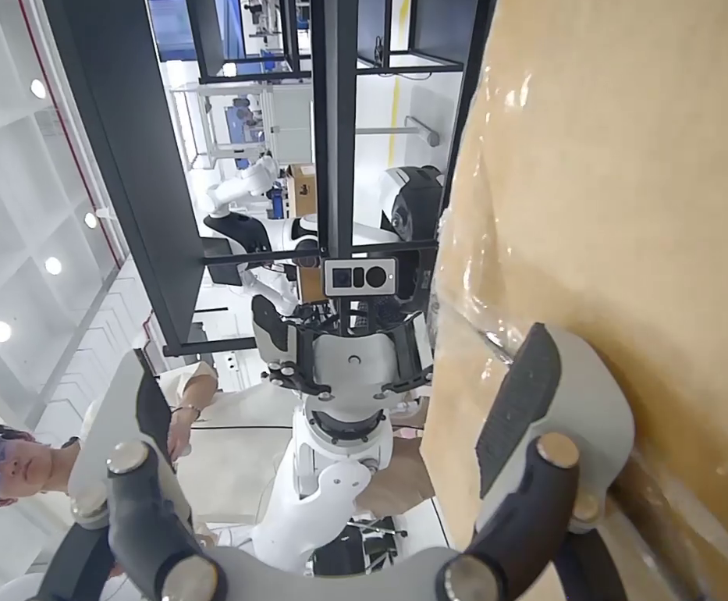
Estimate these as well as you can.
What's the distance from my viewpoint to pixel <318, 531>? Approximately 41.0 centimetres.
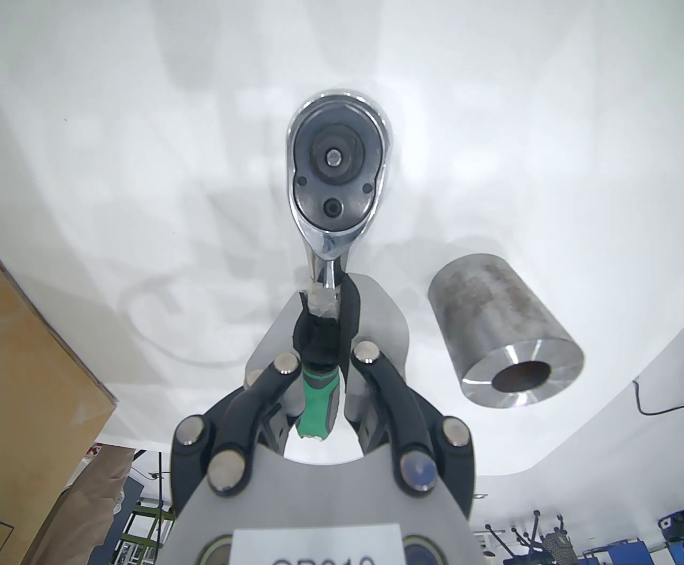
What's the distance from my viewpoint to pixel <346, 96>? Approximately 7.8 centimetres.
